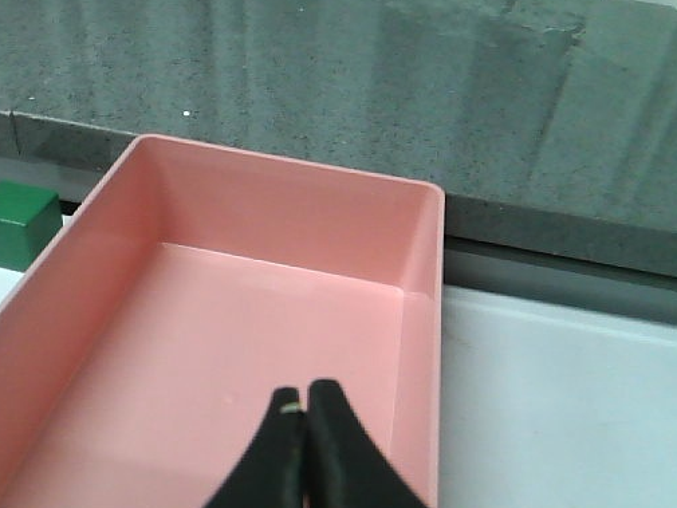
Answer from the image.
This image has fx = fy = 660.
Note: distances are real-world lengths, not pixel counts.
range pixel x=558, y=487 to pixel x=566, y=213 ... 199mm.
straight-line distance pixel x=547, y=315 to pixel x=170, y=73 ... 400mm.
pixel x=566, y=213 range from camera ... 513mm.
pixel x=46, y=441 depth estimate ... 392mm.
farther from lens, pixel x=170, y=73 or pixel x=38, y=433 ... Pixel x=170, y=73.
